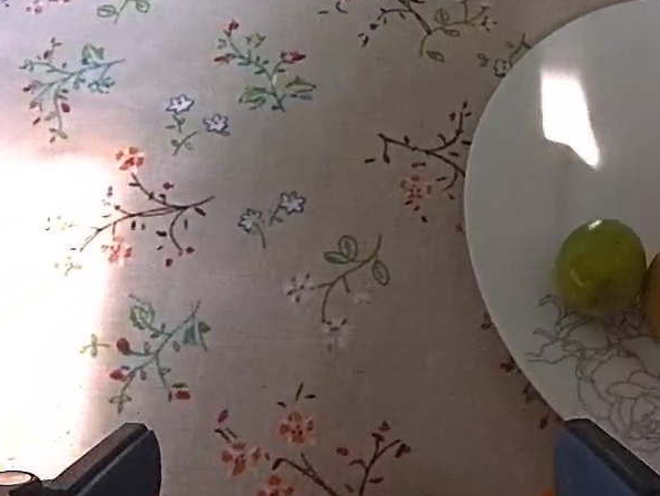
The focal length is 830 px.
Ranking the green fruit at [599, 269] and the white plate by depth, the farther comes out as the white plate.
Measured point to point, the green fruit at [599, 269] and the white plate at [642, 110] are 9.0 cm apart.
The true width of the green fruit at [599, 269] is 2.7 cm.
